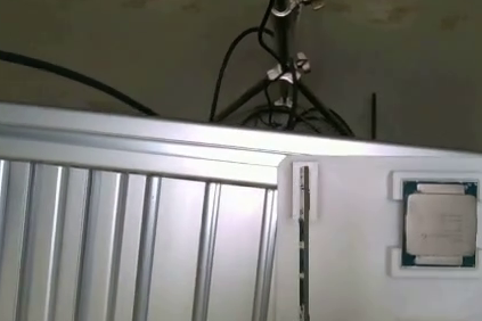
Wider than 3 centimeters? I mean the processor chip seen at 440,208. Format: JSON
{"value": true}
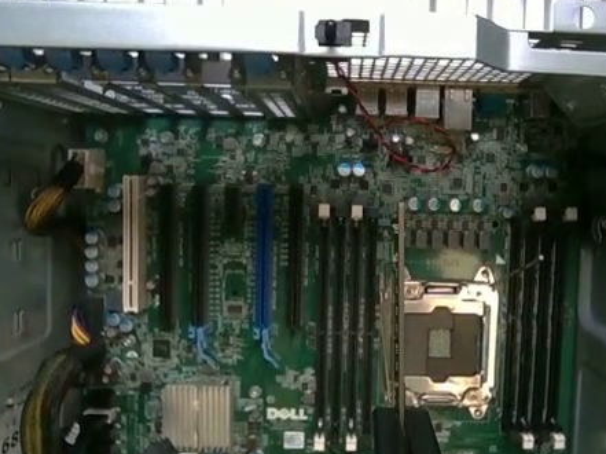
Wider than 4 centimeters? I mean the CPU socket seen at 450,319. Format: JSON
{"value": true}
